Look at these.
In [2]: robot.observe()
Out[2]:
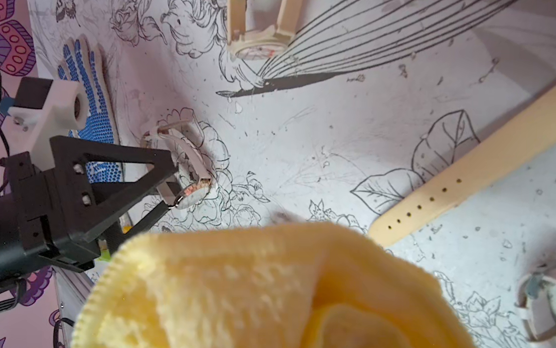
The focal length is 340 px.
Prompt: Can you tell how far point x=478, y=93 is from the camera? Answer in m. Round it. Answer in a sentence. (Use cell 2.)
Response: Judging by eye, point x=478, y=93 is 0.15 m from the camera.

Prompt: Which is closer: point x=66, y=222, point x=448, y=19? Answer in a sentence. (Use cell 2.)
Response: In the comparison between point x=66, y=222 and point x=448, y=19, the closer to the camera is point x=448, y=19.

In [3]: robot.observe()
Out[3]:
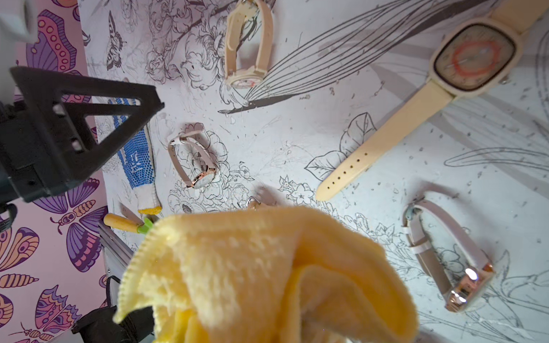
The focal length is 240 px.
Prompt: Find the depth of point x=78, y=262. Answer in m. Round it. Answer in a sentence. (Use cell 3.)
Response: Point x=78, y=262 has a depth from the camera of 0.60 m.

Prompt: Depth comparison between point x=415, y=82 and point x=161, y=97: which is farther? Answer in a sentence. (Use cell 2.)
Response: Of point x=415, y=82 and point x=161, y=97, the more distant from the viewpoint is point x=161, y=97.

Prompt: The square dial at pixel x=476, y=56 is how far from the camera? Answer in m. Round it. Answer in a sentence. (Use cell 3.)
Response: The distance from the camera to the square dial at pixel x=476, y=56 is 0.15 m.

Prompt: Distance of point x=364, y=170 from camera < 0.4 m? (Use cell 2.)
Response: yes

